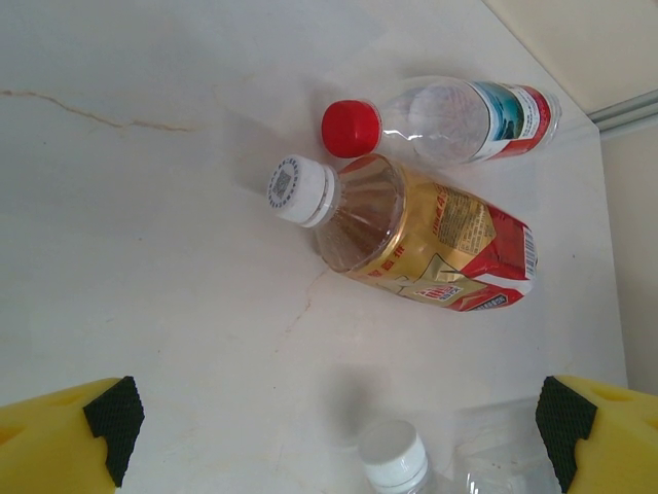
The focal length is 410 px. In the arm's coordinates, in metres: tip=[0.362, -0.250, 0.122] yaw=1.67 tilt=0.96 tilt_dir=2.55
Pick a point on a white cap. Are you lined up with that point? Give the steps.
White cap: pixel (302, 189)
Where the gripper would land if it went straight down: (169, 374)
Error right in the picture ≈ 0.034 m
Error up in the picture ≈ 0.077 m
Picture right, in the arm's axes = (cos(yaw), sin(yaw)) = (cos(1.67), sin(1.67)) = (-0.099, 0.995)
Picture up, in the arm's axes = (-sin(yaw), cos(yaw)) = (-0.995, -0.099)
Move = error right · picture right + error up · picture up = 0.034 · (-0.099, 0.995) + 0.077 · (-0.995, -0.099) = (-0.080, 0.026) m
New position = tip + move = (0.362, -0.250) + (-0.080, 0.026) = (0.282, -0.224) m
Length of the move = √((-0.080)² + 0.026²) = 0.084 m
Lined up (within 0.02 m)? 0.084 ≥ 0.02, so no
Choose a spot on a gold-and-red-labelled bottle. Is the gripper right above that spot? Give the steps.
Gold-and-red-labelled bottle: pixel (405, 234)
Where the gripper would land if it went straight down: (169, 374)
Error right in the picture ≈ 0.084 m
Error up in the picture ≈ 0.062 m
Picture right, in the arm's axes = (cos(yaw), sin(yaw)) = (cos(1.67), sin(1.67)) = (-0.099, 0.995)
Picture up, in the arm's axes = (-sin(yaw), cos(yaw)) = (-0.995, -0.099)
Move = error right · picture right + error up · picture up = 0.084 · (-0.099, 0.995) + 0.062 · (-0.995, -0.099) = (-0.070, 0.077) m
New position = tip + move = (0.362, -0.250) + (-0.070, 0.077) = (0.292, -0.173) m
Length of the move = √((-0.070)² + 0.077²) = 0.104 m
Lined up (within 0.02 m)? 0.104 ≥ 0.02, so no
